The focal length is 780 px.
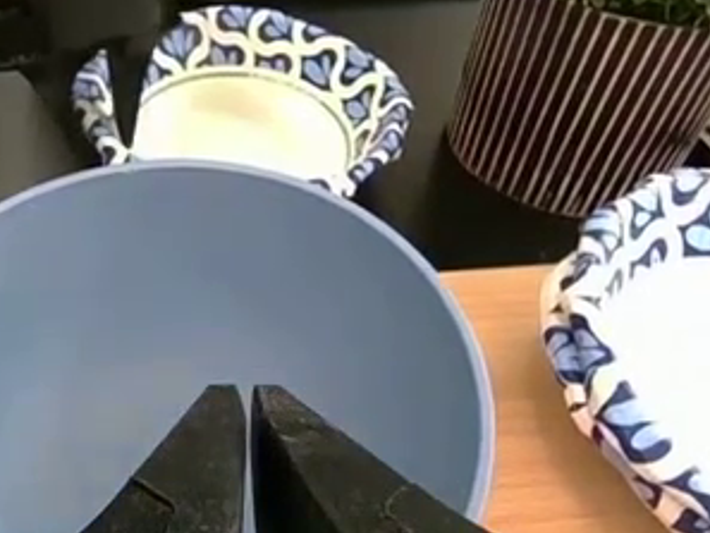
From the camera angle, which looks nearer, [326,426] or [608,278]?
[326,426]

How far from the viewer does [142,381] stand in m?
0.229

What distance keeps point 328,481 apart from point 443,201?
380 millimetres

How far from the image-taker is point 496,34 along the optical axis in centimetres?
42.9

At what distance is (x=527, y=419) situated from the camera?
296 millimetres

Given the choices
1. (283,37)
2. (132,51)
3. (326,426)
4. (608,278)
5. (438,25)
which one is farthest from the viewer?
(438,25)

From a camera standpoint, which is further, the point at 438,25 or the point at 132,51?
the point at 438,25

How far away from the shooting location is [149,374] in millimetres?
231

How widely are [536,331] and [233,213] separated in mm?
154

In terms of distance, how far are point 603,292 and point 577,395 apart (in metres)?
0.050

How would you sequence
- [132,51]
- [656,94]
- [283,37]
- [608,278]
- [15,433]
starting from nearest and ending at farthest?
1. [15,433]
2. [608,278]
3. [132,51]
4. [656,94]
5. [283,37]

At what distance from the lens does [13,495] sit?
19.4 cm

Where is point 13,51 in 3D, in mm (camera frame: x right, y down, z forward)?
(-149, -95, 322)

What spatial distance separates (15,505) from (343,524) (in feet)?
0.519

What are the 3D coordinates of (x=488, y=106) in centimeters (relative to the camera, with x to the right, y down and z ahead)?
(6.8, -8.5, 44.4)

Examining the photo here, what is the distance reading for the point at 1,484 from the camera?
0.635 ft

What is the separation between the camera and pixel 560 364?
254mm

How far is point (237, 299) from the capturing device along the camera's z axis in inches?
9.08

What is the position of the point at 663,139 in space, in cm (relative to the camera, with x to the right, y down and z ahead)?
(14.8, -6.2, 42.8)

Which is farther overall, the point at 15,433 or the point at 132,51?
the point at 132,51

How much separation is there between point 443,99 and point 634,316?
247 millimetres

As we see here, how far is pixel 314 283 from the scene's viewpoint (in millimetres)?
221

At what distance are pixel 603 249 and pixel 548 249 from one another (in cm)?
15.2
